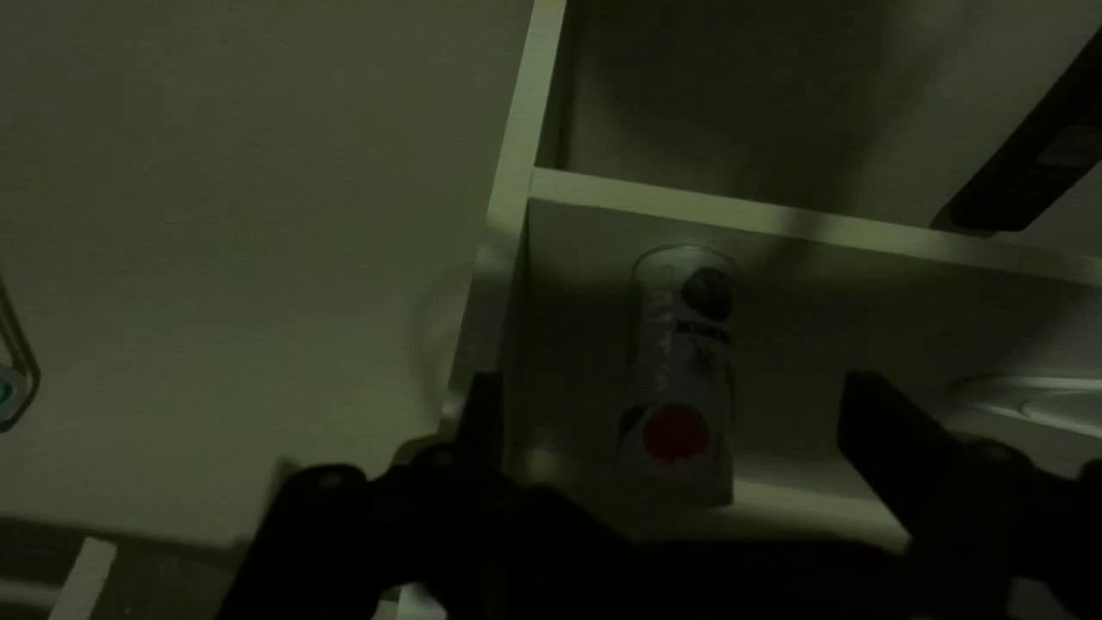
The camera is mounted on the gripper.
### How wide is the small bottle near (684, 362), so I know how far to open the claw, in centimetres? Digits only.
3.5

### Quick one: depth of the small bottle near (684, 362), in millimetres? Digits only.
222

